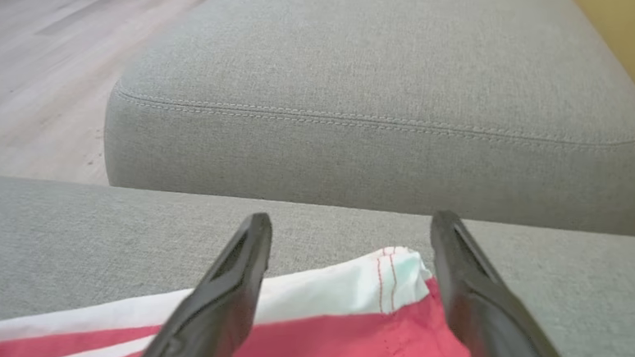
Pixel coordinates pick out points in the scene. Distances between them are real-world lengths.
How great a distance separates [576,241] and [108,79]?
4.162 feet

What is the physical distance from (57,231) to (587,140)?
1.308 ft

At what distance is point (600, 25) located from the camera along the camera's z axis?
558 millimetres

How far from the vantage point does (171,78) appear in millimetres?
414

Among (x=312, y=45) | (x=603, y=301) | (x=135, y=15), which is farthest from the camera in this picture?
(x=135, y=15)

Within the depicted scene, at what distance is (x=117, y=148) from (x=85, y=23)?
1428mm

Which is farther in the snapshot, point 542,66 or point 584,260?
point 542,66

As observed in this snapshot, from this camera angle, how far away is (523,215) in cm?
35.6

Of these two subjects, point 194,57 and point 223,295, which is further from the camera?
point 194,57

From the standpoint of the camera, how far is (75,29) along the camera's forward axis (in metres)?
1.535

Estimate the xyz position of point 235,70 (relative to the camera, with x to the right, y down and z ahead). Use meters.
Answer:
(-0.080, -0.105, 0.406)

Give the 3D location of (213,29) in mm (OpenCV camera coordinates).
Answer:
(-116, -166, 466)

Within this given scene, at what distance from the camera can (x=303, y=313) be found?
0.171 m

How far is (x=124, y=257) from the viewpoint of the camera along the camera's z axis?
0.648ft

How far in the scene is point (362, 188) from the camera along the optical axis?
1.231 feet

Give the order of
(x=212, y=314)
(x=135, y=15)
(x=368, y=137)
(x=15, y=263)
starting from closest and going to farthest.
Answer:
(x=212, y=314)
(x=15, y=263)
(x=368, y=137)
(x=135, y=15)

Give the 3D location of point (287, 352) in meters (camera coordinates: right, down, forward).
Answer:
(-0.012, 0.068, 0.158)

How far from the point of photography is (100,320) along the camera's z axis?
16.7 centimetres

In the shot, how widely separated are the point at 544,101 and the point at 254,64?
278mm

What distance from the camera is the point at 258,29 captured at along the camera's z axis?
45.5cm

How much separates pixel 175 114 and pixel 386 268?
0.957ft

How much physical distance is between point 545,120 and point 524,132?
23 mm

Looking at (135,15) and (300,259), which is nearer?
(300,259)
